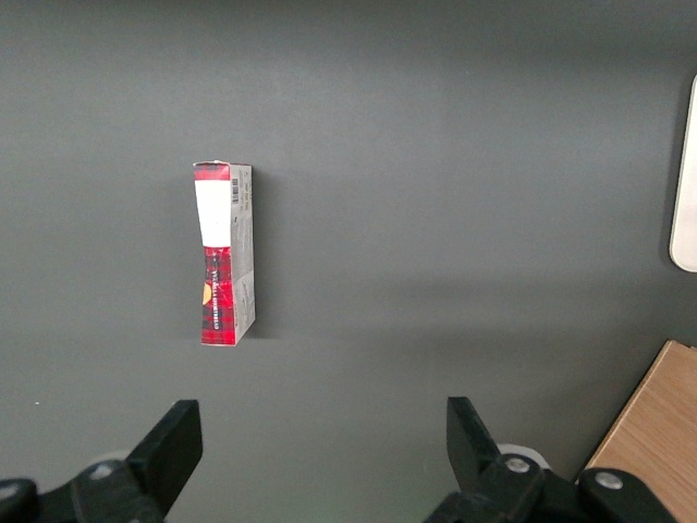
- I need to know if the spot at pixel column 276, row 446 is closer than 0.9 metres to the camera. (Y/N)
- Y.
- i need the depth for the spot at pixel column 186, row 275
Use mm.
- 553 millimetres.
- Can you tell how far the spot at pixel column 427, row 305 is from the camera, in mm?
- 565 millimetres.
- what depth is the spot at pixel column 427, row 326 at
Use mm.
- 572 millimetres.
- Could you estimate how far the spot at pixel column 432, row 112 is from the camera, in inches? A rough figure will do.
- 20 inches.
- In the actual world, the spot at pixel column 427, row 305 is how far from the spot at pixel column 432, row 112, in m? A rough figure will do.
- 0.24 metres.
